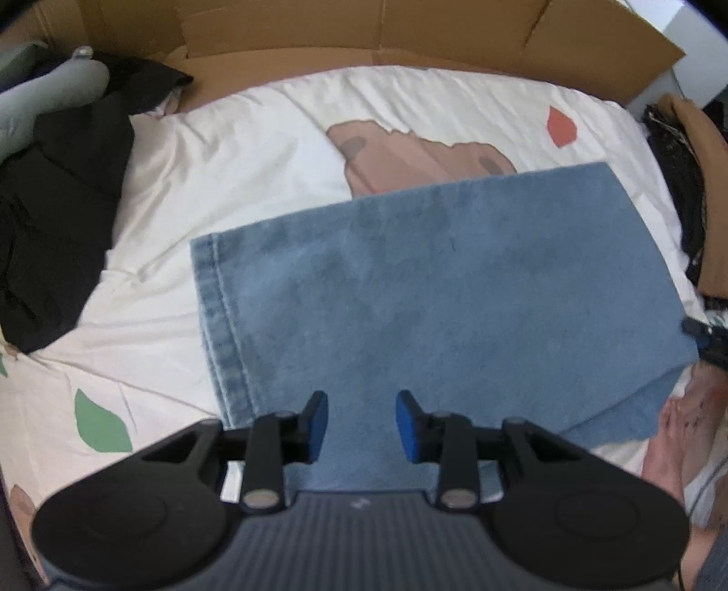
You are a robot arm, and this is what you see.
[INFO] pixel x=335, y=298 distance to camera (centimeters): 23.7
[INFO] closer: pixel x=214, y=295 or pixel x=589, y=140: pixel x=214, y=295
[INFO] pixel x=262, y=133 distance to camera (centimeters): 30.4
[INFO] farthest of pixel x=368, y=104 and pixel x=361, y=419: pixel x=368, y=104
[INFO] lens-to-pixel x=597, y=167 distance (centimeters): 30.5
